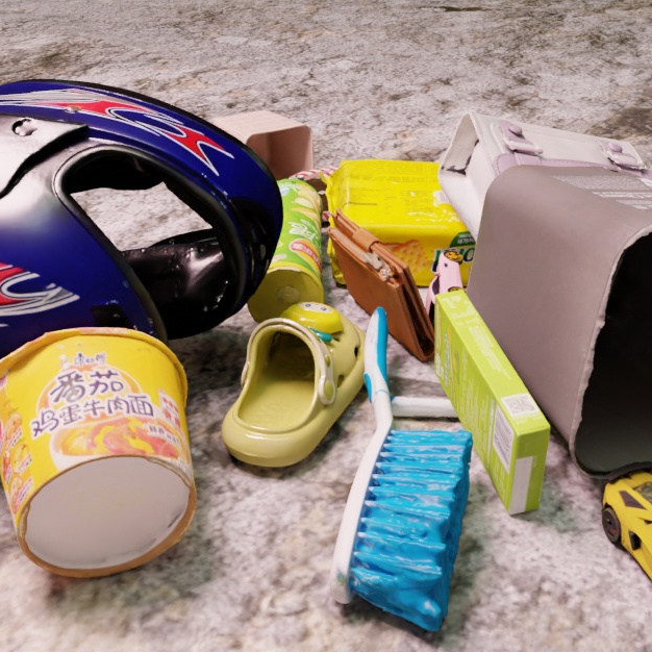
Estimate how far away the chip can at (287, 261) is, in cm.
95.4
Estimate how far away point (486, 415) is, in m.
0.690
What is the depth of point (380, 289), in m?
0.845
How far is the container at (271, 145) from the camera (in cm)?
116.9
